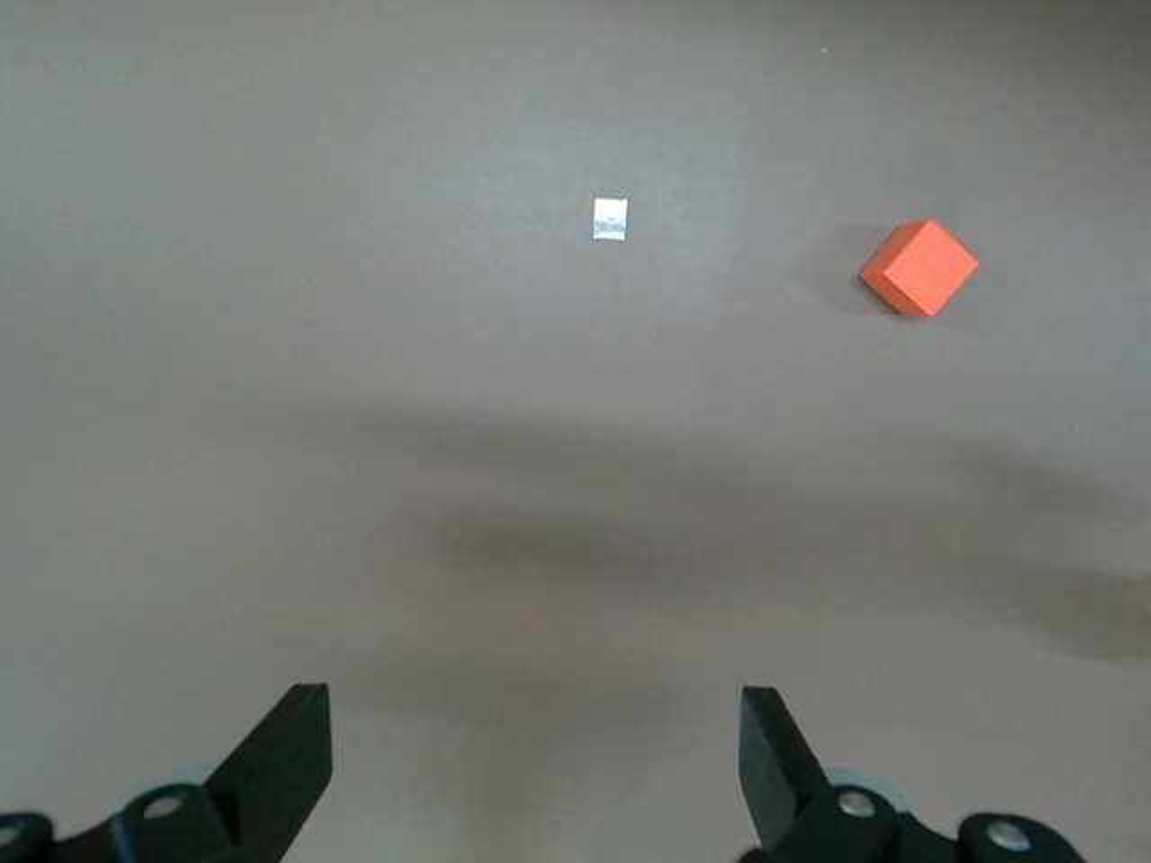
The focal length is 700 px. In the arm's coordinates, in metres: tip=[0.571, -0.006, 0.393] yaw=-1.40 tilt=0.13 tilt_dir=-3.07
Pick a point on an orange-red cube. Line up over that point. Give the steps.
Orange-red cube: at (918, 270)
Where the gripper would land: (574, 407)
Error right in the picture ≈ 0.245 m
Error up in the picture ≈ 0.101 m
Picture right, in the arm's axes = (cos(yaw), sin(yaw)) = (cos(-1.40), sin(-1.40)) = (0.170, -0.985)
Picture up, in the arm's axes = (-sin(yaw), cos(yaw)) = (0.985, 0.170)
Move = error right × picture right + error up × picture up = 0.245 × (0.170, -0.985) + 0.101 × (0.985, 0.170) = (0.141, -0.224) m
Target = tip + move = (0.571, -0.006) + (0.141, -0.224) = (0.712, -0.230) m
Length of the move = √(0.141² + (-0.224)²) = 0.265 m
Already lined up (within 0.02 m)? 0.265 ≥ 0.02, so no
